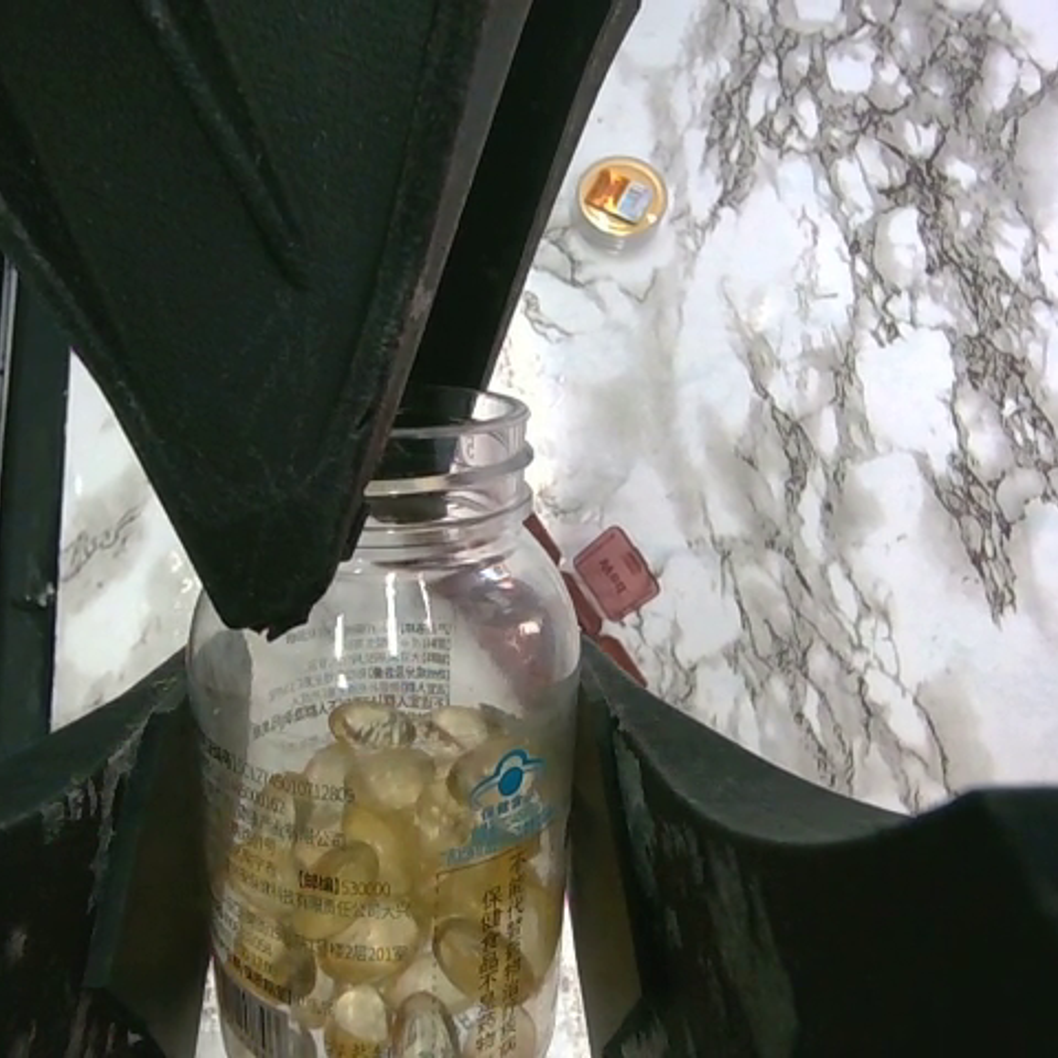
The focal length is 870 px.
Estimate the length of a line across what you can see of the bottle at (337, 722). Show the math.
Actual size ≈ 4.8 cm
Endpoints: (197, 722), (574, 722)
Size in the image = 574 - 197 = 377 px
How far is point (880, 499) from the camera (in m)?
0.35
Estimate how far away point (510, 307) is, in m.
0.12
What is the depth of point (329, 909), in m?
0.10
